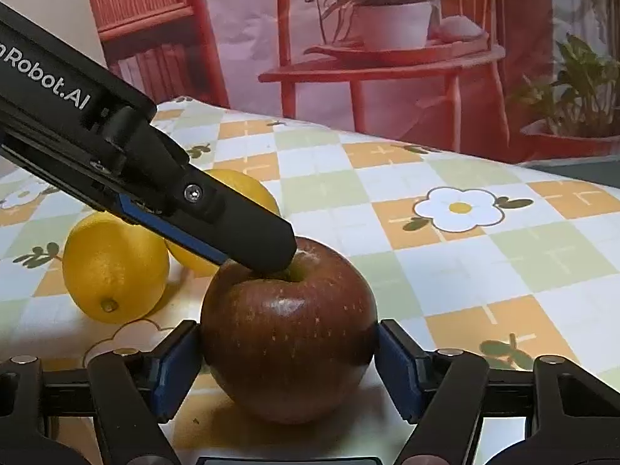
**Question:** How wide is the dark red apple at x=287, y=346, so I know how far to open the claw? Reply in plain English.
**Answer:** 2.0 in or so.

